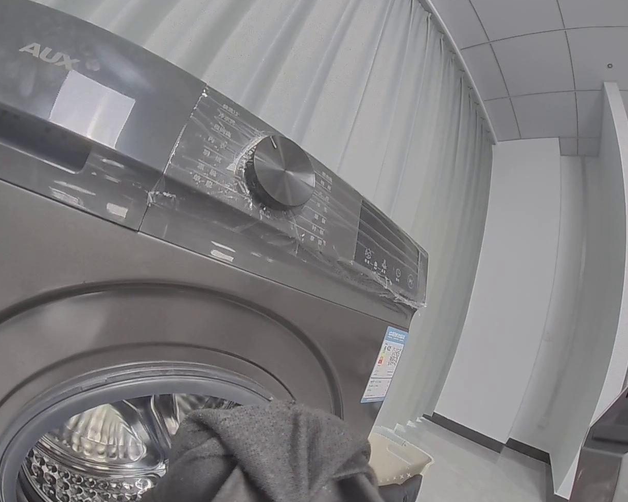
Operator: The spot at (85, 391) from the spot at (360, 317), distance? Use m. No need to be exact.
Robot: 0.3 m.
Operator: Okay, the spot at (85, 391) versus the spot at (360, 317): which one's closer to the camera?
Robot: The spot at (85, 391).
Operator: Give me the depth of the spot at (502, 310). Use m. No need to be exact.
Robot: 2.0 m.
